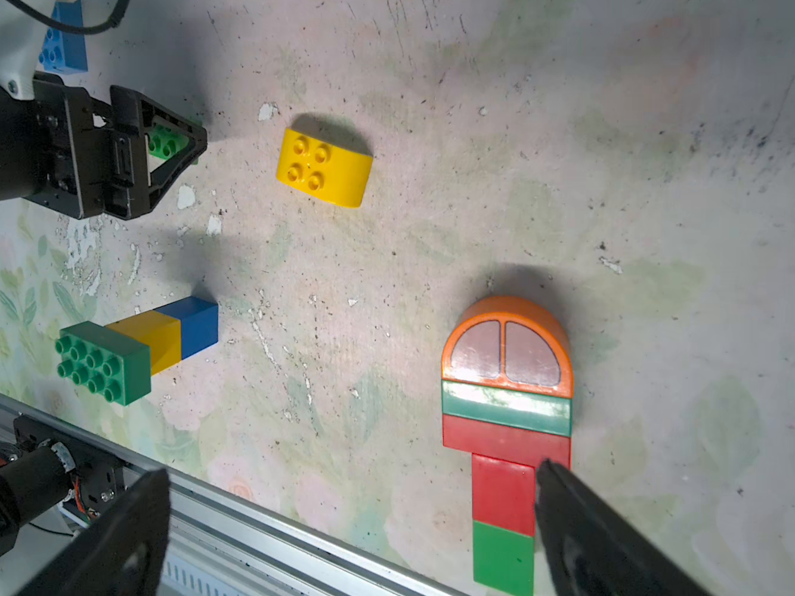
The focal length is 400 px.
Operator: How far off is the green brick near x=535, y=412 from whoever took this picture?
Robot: 19.8 centimeters.
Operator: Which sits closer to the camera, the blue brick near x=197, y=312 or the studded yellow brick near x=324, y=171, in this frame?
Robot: The studded yellow brick.
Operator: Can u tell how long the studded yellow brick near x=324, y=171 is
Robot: 5.8 centimeters.
